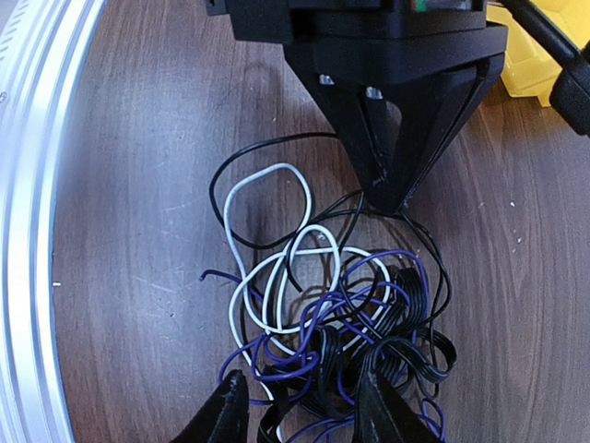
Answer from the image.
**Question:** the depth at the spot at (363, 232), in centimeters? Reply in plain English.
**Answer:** The spot at (363, 232) appears at a camera distance of 15.1 centimeters.

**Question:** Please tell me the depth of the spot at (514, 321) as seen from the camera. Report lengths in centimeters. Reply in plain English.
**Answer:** In camera coordinates, the spot at (514, 321) has a depth of 14.7 centimeters.

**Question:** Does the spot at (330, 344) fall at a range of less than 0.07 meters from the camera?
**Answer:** no

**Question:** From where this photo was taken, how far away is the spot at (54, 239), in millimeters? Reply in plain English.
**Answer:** The camera is separated from the spot at (54, 239) by 143 millimeters.

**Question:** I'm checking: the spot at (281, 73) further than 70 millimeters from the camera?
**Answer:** yes

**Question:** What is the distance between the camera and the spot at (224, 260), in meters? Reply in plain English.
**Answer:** In camera coordinates, the spot at (224, 260) has a depth of 0.146 meters.

